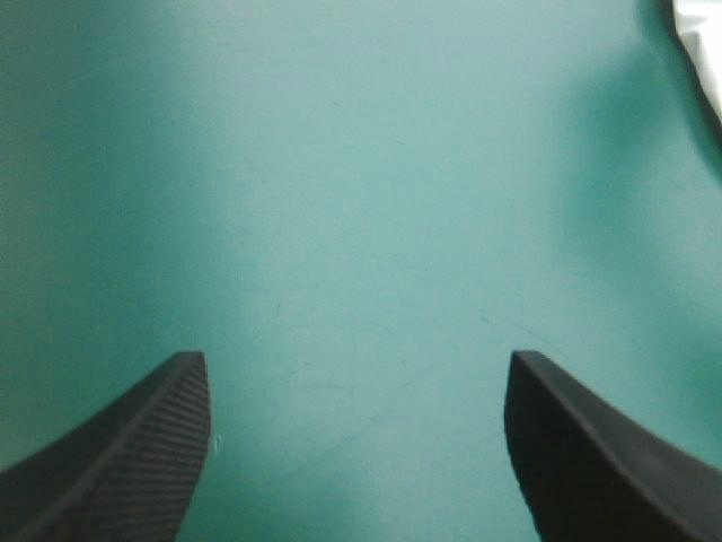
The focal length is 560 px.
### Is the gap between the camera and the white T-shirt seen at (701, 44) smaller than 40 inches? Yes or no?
Yes

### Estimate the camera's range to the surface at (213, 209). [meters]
Roughly 0.308 meters

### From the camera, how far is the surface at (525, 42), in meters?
Roughly 0.398 meters

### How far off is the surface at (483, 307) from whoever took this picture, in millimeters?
Roughly 313 millimeters

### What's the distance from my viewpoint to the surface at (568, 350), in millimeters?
Roughly 311 millimeters

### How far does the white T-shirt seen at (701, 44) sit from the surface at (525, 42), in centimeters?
Roughly 13.1 centimeters

